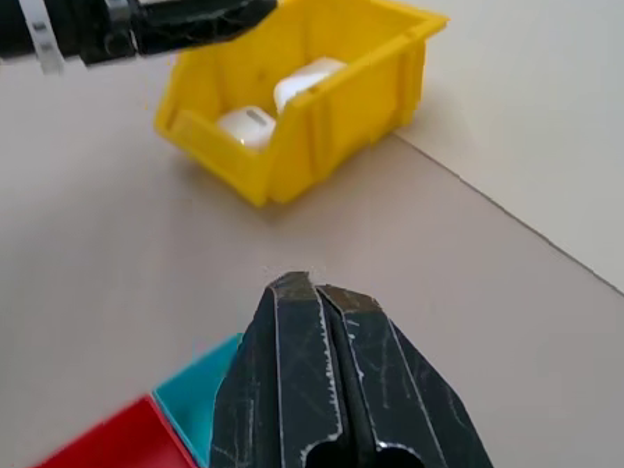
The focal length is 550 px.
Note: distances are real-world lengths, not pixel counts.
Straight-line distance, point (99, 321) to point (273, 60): 23.4cm.
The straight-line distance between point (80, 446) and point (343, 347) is 19.4cm.
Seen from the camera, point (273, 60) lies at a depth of 42.3cm.
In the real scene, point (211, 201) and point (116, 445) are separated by 18.9cm, point to point.
